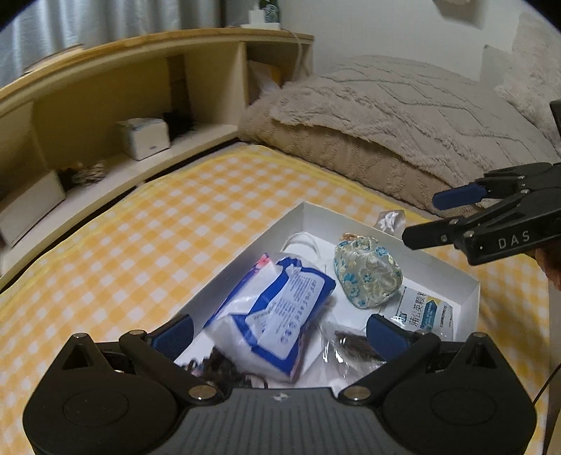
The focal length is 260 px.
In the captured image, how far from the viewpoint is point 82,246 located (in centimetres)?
33.9

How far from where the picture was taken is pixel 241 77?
549 mm

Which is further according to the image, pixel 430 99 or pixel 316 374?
pixel 430 99

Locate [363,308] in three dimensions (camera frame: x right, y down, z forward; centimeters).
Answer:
(9.5, 6.1, 28.4)

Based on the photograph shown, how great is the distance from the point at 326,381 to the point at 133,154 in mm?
596

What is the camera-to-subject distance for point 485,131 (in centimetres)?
34.2

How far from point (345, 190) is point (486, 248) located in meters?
0.37

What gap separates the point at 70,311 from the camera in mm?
259

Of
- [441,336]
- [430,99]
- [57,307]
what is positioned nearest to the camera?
[441,336]

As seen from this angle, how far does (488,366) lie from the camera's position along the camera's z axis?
65 mm

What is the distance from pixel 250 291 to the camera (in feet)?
0.82

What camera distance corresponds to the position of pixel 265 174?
19.56 inches

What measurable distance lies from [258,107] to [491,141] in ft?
1.68

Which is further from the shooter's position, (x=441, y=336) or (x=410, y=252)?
(x=410, y=252)

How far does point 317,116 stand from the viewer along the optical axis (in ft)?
1.54

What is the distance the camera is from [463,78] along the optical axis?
0.41 metres

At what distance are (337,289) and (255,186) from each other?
0.26m

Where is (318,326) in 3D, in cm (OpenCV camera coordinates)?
(4.0, 7.4, 26.5)

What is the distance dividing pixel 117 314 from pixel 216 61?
0.66m

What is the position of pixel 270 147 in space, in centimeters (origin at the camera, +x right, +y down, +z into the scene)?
(-2.2, -26.1, 59.5)

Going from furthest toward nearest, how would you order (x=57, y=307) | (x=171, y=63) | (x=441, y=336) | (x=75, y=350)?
(x=171, y=63) > (x=57, y=307) > (x=441, y=336) > (x=75, y=350)

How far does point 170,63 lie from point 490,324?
95.6 centimetres

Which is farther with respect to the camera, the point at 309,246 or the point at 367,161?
the point at 367,161
